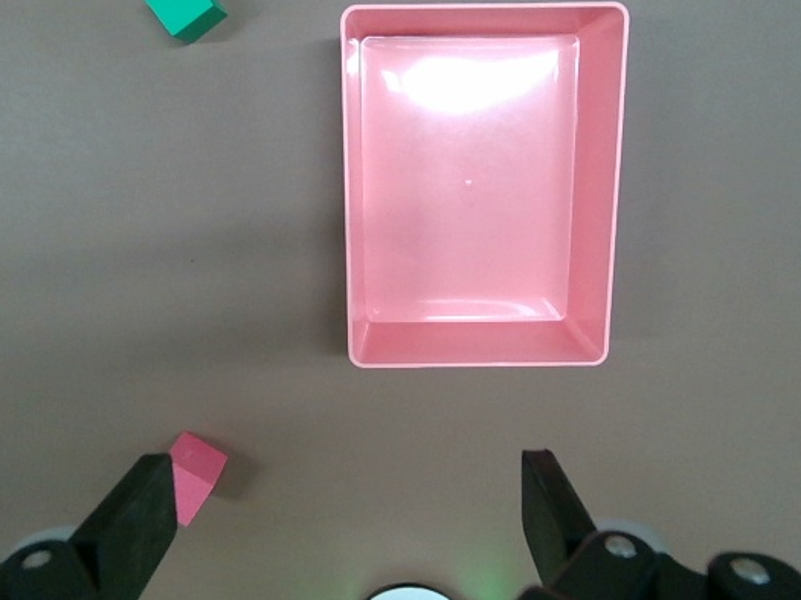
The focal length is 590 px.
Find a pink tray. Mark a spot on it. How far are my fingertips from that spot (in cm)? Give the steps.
Where the fingertips would meet: pixel (349, 460), depth: about 16.4 cm
Pink tray: pixel (484, 109), depth: about 59.9 cm
Ahead = object depth - fingertip depth = 59.9 - 16.4 = 43.5 cm
Right of the fingertips: about 10.8 cm
Down from the fingertips: about -19.8 cm
Straight-line distance = sqrt(ahead^2 + right^2 + down^2) = sqrt(43.5^2 + 10.8^2 + (-19.8)^2) = 49.0 cm
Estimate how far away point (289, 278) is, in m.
0.640
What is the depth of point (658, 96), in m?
0.593
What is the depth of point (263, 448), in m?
0.683
